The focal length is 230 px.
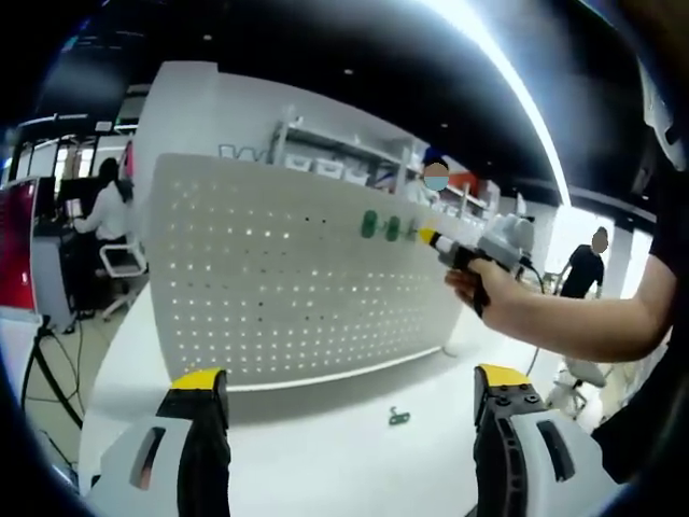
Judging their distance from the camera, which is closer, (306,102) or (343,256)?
(343,256)

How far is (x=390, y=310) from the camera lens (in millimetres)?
449

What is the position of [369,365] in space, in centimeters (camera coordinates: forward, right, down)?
(47.9, 4.9, 23.1)

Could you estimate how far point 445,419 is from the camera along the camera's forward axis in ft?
1.131

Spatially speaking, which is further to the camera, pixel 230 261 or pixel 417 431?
pixel 417 431

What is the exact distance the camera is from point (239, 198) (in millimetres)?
255

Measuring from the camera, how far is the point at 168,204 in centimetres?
20.9

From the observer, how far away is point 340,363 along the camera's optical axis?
43.1 cm

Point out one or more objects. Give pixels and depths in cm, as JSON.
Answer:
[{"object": "worktop", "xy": [323, 452], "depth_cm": 25.4}]

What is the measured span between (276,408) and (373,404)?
7.15 inches

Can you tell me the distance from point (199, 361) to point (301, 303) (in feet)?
0.659

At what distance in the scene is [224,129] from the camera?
80.71 inches

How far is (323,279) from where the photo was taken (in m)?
0.351

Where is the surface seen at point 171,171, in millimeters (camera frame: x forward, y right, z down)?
(199, -214, -111)

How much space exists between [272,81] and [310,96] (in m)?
0.553

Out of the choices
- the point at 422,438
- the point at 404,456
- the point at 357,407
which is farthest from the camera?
the point at 357,407

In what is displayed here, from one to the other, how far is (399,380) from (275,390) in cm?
27.2

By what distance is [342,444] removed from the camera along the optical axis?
10.92 inches
